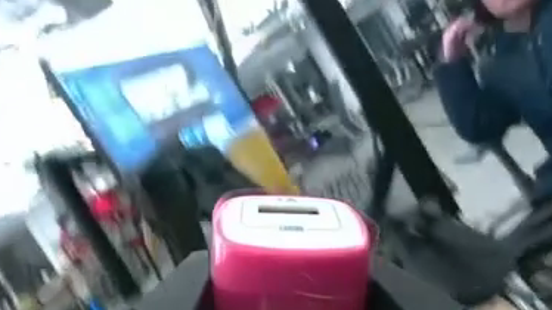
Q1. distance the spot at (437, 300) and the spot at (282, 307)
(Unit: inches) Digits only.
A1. 1

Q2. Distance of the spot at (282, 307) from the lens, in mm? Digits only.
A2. 81

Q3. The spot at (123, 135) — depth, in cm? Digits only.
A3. 93

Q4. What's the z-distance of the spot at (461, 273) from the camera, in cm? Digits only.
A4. 28

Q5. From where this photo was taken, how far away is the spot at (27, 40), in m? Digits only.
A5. 3.45

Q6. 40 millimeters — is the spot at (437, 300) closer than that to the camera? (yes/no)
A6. No.

